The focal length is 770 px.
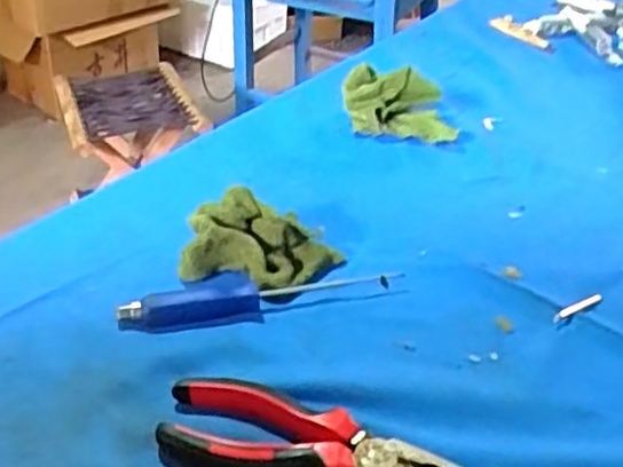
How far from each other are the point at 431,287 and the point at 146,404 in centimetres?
21.2

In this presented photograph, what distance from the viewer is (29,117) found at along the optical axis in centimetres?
220.0

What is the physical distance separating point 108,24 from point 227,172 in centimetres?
163.4

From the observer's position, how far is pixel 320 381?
456 millimetres

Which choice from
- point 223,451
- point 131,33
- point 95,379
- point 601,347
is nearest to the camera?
point 223,451

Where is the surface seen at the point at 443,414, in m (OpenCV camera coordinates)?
(0.075, 0.104, 0.443)

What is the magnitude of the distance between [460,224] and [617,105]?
297 mm

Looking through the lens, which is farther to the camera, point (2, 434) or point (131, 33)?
point (131, 33)

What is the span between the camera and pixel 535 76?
87.3 cm

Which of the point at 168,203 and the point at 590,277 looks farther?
the point at 168,203

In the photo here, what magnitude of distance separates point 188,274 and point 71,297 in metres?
0.08

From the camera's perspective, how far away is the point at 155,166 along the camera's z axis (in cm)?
67.2

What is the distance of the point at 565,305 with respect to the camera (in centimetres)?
53.1

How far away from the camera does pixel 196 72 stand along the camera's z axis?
2354 mm

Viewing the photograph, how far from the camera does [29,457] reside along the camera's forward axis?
0.40 meters

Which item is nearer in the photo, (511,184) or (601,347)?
(601,347)

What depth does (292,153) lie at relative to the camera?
0.70 meters

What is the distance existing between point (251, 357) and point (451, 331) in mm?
131

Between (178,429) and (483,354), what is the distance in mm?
197

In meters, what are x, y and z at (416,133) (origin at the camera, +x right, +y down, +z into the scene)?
(0.098, -0.094, 0.723)

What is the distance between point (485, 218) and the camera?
0.61 m

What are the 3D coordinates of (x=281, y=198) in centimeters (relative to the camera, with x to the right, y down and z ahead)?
(-2.5, -2.9, 63.3)

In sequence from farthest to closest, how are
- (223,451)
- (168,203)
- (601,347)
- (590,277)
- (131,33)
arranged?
1. (131,33)
2. (168,203)
3. (590,277)
4. (601,347)
5. (223,451)
